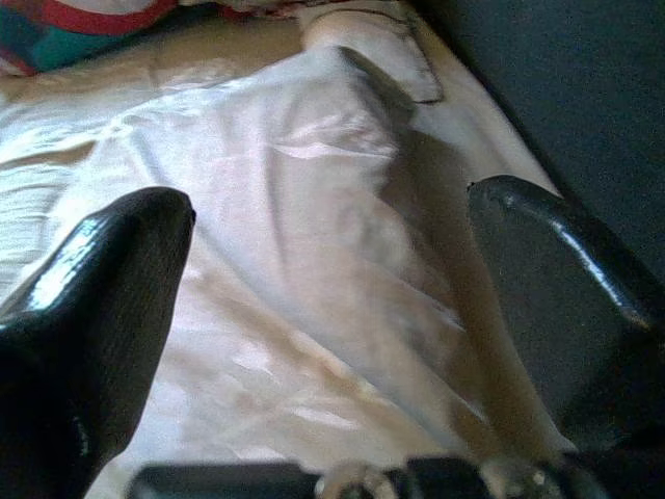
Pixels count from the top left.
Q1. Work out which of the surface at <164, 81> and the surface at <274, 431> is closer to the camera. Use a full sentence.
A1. Between the surface at <164, 81> and the surface at <274, 431>, the lens is nearest to the surface at <274, 431>.

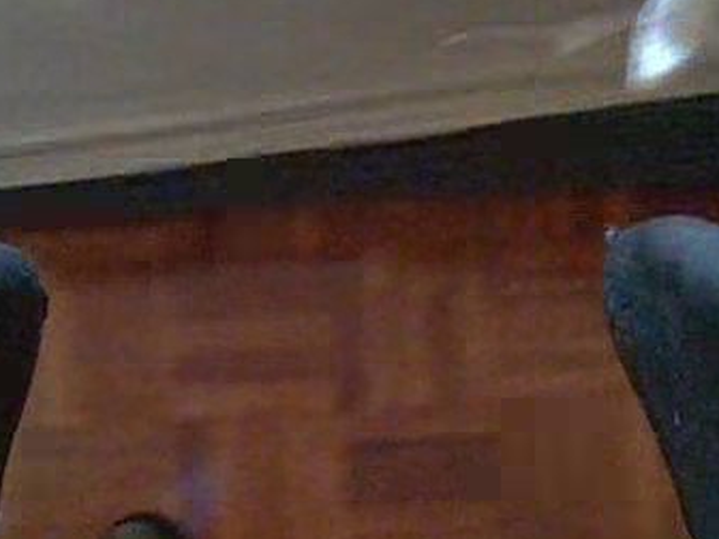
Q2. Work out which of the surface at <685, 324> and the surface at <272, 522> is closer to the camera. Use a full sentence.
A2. Between the surface at <685, 324> and the surface at <272, 522>, the lens is nearest to the surface at <685, 324>.

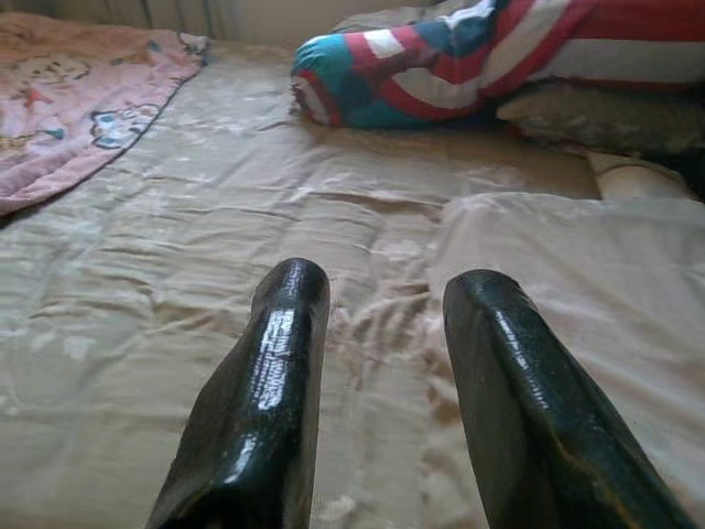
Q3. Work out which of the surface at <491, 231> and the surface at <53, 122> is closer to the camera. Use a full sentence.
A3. Between the surface at <491, 231> and the surface at <53, 122>, the lens is nearest to the surface at <491, 231>.

